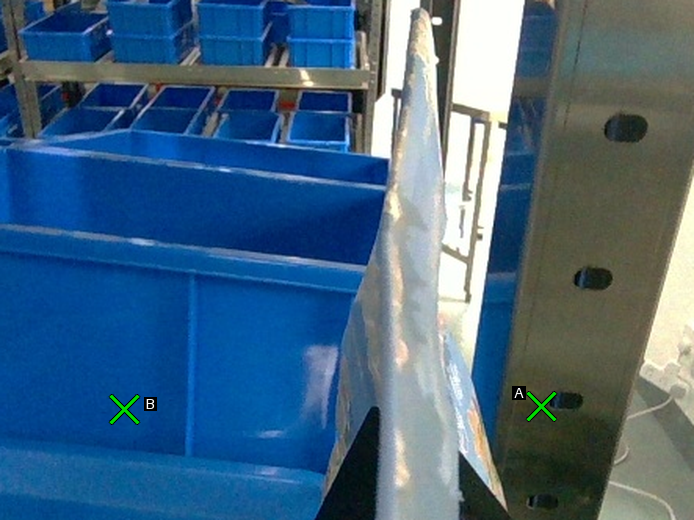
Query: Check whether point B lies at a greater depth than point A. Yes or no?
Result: Yes
